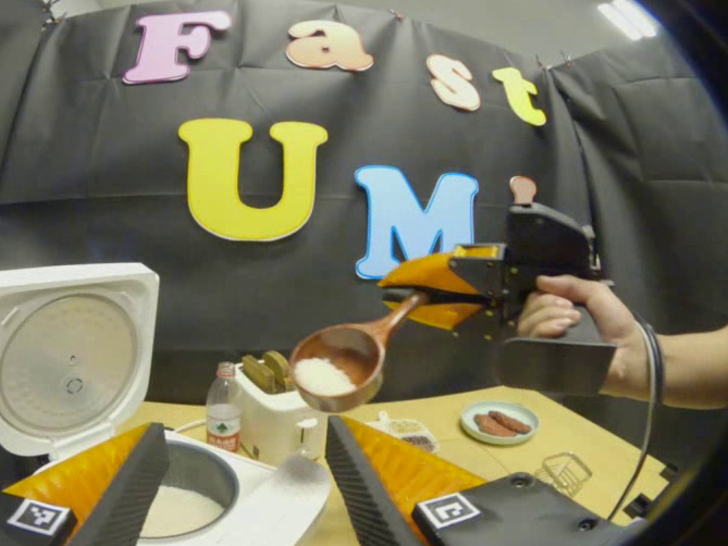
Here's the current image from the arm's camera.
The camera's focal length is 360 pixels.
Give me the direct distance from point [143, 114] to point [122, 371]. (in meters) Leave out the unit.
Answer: 0.708
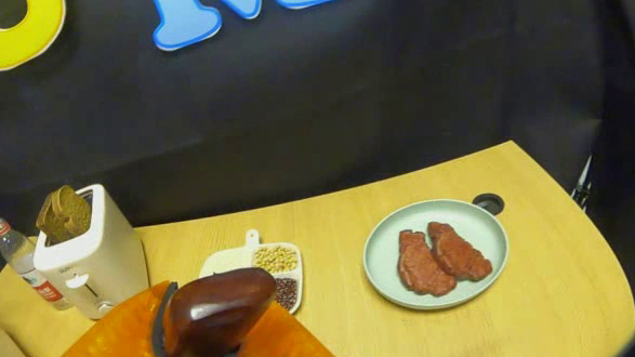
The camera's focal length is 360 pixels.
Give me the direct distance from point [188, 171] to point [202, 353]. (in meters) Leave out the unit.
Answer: 0.514
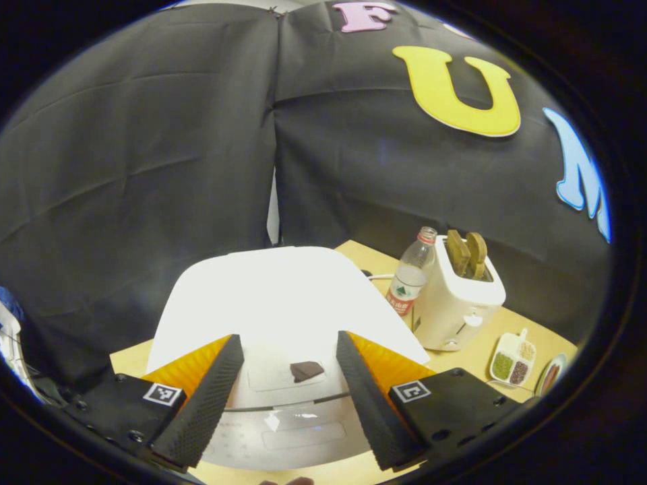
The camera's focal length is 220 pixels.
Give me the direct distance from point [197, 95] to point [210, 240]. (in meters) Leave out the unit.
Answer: 0.437
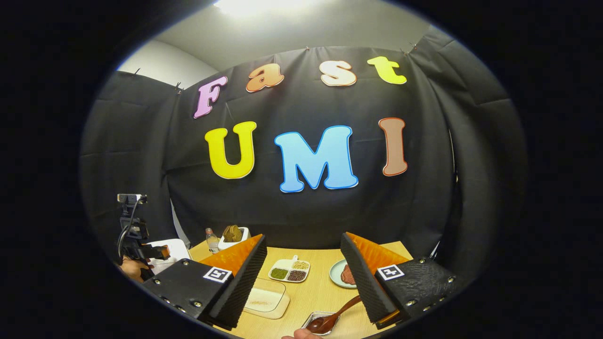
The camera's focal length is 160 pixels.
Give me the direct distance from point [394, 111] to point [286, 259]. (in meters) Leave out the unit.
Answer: 0.919
